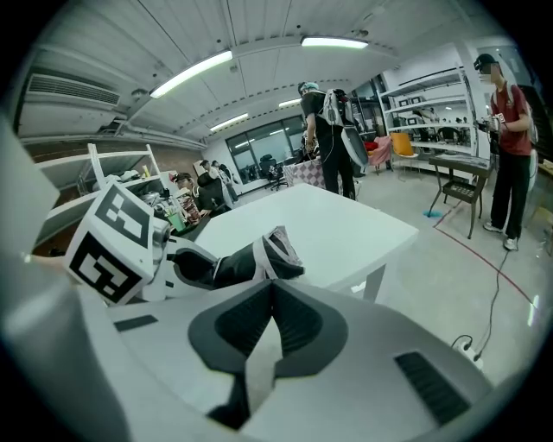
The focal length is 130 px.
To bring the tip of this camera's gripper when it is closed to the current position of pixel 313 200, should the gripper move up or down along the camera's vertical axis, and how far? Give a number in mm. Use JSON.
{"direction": "up", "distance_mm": 112}

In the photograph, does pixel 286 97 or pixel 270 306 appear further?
pixel 286 97

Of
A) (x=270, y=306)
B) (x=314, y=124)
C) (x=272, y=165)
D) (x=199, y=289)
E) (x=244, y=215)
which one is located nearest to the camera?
(x=270, y=306)

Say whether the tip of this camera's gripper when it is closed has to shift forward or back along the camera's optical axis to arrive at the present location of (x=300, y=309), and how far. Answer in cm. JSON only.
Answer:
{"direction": "back", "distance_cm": 2.7}

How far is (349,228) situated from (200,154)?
5954mm

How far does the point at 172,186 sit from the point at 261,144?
11.816 feet

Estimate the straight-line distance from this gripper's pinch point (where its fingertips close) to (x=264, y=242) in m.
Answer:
0.046

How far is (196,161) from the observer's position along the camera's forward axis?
4171 millimetres

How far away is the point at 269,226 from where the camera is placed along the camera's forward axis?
1.243ft

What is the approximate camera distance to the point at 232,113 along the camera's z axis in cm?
330.4

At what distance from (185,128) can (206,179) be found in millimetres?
2736

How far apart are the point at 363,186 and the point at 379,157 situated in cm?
109.0

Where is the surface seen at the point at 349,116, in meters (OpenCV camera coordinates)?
(0.789, -1.086, 1.071)

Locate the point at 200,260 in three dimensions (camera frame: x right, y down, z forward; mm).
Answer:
(-111, 63, 172)

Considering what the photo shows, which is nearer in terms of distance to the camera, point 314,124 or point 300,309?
point 300,309

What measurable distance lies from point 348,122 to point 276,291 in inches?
65.76

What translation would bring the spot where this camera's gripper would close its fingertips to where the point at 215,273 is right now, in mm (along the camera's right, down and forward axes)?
(-69, 17, 42)

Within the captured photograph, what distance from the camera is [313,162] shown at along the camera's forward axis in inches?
60.74

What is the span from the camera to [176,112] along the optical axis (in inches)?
81.17

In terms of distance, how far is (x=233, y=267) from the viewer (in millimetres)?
139

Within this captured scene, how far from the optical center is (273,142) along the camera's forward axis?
4.487 meters

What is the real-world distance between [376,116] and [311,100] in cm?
702.4

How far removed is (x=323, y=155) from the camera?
1.290 metres

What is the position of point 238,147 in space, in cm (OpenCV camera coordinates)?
(-140.6, -264.0, 443.6)

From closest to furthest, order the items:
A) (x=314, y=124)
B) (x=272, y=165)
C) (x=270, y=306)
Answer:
(x=270, y=306) → (x=314, y=124) → (x=272, y=165)

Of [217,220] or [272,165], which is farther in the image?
[272,165]

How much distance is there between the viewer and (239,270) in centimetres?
13.7
